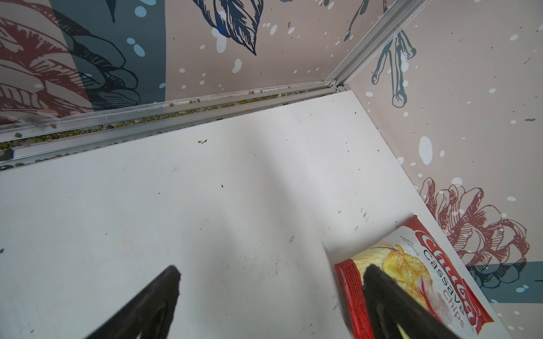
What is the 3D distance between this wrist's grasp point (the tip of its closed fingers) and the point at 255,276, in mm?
143

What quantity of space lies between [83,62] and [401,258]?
46.0 cm

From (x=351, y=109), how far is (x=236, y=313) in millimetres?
446

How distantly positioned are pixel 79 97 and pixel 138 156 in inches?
4.00

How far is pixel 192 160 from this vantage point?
0.775 ft

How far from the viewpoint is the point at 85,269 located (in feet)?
0.521

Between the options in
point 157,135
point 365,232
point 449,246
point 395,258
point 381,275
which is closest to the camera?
point 381,275

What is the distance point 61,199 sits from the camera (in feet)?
0.553

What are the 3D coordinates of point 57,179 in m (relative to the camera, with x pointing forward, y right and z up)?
(0.172, -0.193, -0.012)

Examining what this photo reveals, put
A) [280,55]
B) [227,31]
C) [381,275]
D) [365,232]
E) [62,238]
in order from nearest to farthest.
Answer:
1. [381,275]
2. [62,238]
3. [227,31]
4. [365,232]
5. [280,55]

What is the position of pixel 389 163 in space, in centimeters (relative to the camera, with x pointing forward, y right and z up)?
(45.3, 28.4, 0.4)

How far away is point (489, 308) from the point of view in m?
0.415

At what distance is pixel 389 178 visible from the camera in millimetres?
428

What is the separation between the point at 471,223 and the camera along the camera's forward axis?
441mm

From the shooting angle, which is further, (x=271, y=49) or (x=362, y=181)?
(x=362, y=181)

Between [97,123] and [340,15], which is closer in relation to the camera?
[97,123]

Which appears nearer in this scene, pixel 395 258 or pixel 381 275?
pixel 381 275

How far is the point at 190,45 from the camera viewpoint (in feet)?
0.796

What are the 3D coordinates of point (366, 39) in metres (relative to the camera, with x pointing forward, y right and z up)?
(0.452, 0.229, 0.278)

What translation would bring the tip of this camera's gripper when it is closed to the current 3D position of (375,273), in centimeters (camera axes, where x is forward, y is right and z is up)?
(-0.9, 4.8, 0.6)

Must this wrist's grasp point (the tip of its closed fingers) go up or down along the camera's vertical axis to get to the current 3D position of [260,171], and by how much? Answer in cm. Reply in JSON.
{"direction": "up", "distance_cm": 4.2}

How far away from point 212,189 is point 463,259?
627 mm

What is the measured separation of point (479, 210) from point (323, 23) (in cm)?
50.6

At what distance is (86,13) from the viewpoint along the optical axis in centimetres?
16.6

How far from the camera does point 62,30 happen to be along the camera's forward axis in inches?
6.53

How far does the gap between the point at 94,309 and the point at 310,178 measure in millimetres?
280

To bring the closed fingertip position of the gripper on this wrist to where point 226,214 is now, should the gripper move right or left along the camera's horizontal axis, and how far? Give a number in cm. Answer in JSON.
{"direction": "left", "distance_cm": 5.2}
